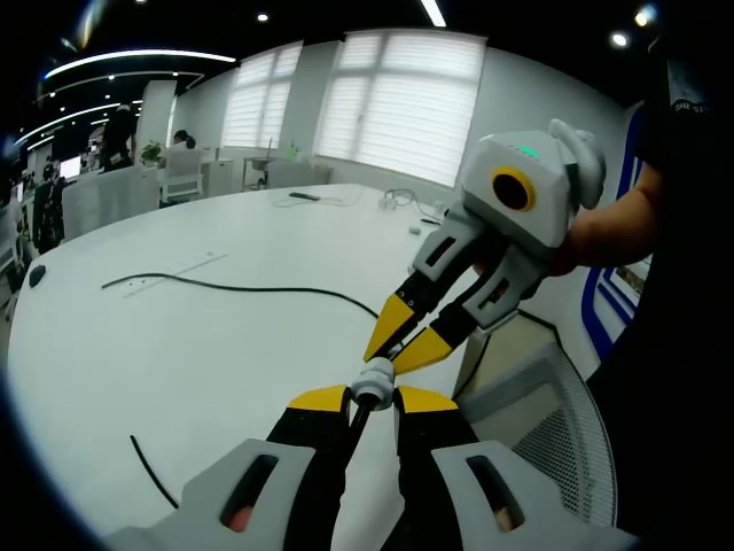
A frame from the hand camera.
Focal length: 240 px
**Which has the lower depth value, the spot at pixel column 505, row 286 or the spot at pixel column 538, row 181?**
spot at pixel column 538, row 181

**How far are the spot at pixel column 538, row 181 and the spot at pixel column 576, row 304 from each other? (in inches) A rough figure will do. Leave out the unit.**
97

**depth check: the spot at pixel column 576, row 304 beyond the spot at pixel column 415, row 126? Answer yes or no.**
No

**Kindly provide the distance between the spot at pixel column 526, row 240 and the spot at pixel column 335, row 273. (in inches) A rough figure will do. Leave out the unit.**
19

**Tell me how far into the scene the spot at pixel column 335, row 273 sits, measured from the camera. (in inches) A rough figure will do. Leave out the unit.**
23

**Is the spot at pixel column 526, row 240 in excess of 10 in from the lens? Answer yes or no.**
No

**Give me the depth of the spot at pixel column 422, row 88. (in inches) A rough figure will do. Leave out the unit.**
74

